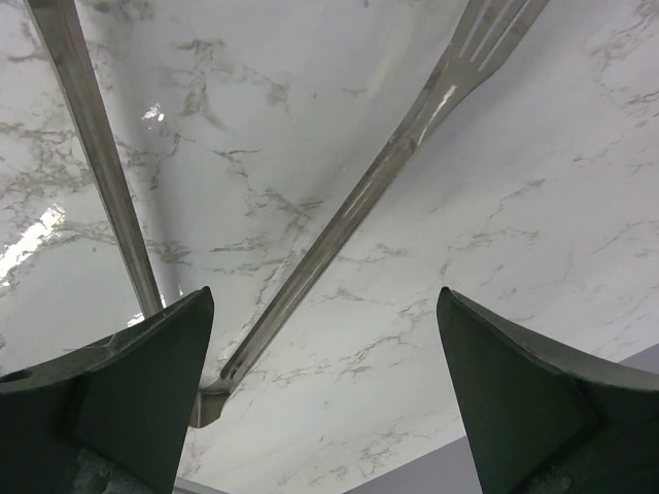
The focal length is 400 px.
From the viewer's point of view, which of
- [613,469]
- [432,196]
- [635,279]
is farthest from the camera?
[635,279]

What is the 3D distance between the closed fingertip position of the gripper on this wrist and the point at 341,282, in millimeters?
55

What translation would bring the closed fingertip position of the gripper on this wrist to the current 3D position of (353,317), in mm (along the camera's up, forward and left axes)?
(-18, 72, -16)

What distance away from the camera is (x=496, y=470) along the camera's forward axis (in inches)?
3.99

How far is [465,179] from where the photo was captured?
0.582 ft

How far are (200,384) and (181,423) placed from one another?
12.1 cm

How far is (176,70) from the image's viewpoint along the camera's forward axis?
13.3cm

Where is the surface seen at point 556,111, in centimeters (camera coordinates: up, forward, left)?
(5.6, 16.4, -9.4)

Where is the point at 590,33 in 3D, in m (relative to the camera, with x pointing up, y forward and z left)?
(0.079, 0.147, -0.097)

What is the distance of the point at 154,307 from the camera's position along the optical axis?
0.194 meters

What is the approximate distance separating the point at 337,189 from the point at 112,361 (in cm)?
11.1

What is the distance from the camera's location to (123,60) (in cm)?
12.9

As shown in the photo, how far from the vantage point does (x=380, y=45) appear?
0.138 m

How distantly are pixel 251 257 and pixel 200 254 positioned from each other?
2.3cm

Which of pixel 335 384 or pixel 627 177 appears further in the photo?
pixel 335 384

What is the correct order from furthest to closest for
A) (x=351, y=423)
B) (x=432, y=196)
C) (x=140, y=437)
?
(x=351, y=423) → (x=432, y=196) → (x=140, y=437)

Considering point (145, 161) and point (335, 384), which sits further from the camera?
point (335, 384)

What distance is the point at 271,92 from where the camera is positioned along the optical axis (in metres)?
0.142

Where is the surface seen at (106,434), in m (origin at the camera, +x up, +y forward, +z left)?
(-0.038, 0.081, 0.045)

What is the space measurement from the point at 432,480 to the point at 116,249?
363 mm

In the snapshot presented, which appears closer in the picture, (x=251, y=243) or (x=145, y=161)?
(x=145, y=161)

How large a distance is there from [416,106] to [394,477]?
0.384 metres

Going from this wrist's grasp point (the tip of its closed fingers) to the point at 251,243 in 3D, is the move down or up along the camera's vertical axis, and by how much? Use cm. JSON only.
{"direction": "up", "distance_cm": 2.3}

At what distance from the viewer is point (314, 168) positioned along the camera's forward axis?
0.535ft

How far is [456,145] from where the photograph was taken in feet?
0.547

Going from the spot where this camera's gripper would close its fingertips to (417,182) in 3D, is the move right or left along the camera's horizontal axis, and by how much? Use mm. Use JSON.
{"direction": "right", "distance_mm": 41}

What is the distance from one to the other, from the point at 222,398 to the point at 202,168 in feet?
0.511
